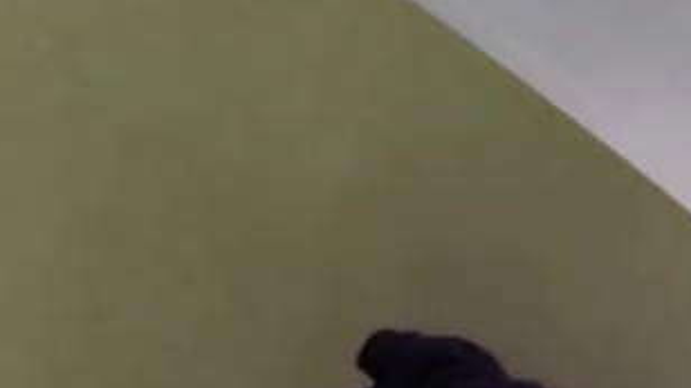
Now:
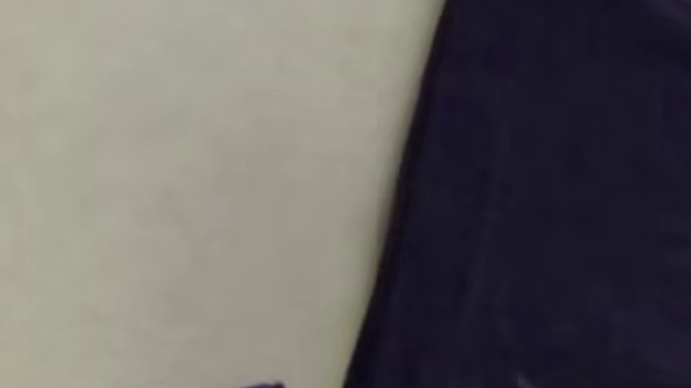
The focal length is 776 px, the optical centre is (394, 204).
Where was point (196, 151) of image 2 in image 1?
out of view
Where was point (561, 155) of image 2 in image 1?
out of view
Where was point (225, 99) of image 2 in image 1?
out of view
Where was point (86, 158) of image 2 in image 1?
out of view
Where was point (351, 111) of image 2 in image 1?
out of view
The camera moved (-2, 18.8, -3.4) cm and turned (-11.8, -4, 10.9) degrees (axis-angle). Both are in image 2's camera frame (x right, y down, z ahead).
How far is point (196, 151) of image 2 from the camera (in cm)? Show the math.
In image 1: out of view, so can't triangulate
Depth by eye ≈ 22.3 cm
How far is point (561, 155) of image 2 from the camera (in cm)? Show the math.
In image 1: out of view, so can't triangulate
Depth by eye ≈ 25.0 cm
